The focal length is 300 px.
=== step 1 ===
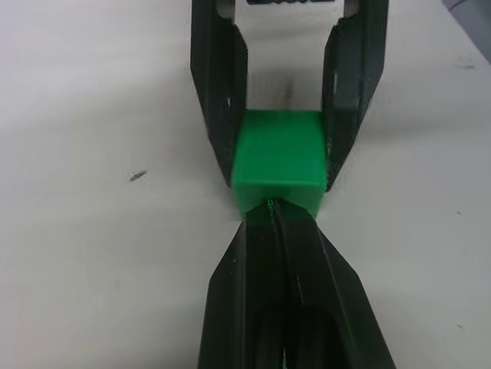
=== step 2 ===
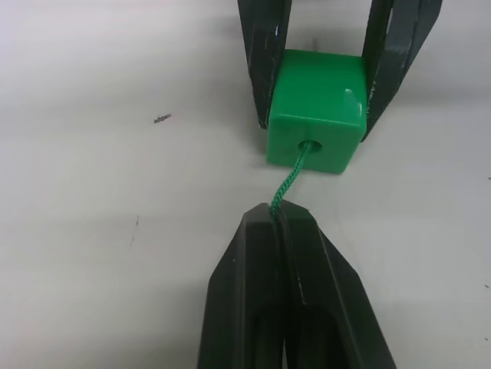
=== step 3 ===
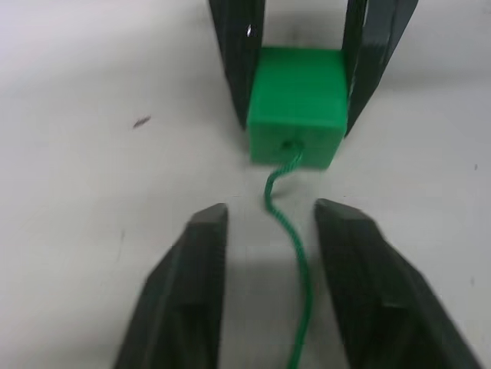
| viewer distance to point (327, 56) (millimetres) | 93 |
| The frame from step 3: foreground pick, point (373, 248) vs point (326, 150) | point (373, 248) |
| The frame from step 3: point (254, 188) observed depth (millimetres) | 107 |
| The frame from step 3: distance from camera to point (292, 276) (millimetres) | 93 |
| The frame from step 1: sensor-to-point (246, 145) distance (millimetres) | 96 |
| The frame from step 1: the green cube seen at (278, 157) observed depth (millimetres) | 92 |
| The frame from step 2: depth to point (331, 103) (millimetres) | 88 |
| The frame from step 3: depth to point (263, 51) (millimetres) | 95 |
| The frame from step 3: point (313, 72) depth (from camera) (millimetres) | 90 |
